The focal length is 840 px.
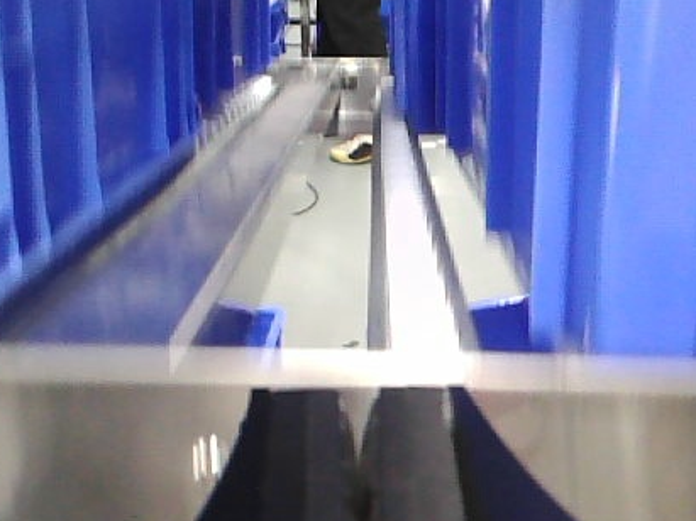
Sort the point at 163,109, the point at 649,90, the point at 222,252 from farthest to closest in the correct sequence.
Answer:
the point at 163,109 > the point at 222,252 > the point at 649,90

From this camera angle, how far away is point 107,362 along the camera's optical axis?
0.751ft

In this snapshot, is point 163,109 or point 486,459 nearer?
point 486,459

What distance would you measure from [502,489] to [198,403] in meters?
0.150

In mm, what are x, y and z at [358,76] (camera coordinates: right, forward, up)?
(13, 1050, 233)

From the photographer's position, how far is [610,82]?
0.646 ft

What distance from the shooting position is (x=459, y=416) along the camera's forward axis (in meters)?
0.102

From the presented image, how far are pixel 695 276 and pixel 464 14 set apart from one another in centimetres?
30.3

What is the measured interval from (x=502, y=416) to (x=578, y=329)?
0.037 metres

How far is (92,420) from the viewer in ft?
0.749

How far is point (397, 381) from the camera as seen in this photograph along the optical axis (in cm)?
25.4

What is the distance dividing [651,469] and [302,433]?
0.533ft

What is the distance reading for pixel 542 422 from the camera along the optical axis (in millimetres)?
238

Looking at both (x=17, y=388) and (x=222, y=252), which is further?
(x=222, y=252)

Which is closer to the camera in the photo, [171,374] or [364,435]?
[364,435]

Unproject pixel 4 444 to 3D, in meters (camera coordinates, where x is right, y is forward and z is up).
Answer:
(-0.094, 0.234, -0.050)

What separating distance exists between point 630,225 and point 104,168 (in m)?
0.262

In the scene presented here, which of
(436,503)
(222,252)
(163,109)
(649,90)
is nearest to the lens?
(436,503)

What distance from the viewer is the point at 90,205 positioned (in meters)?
0.364

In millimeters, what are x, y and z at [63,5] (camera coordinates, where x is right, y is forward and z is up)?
(-112, 327, 100)

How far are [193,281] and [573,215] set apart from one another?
0.121m

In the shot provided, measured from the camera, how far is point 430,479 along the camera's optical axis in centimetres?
9.1

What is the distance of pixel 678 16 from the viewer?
0.621 ft
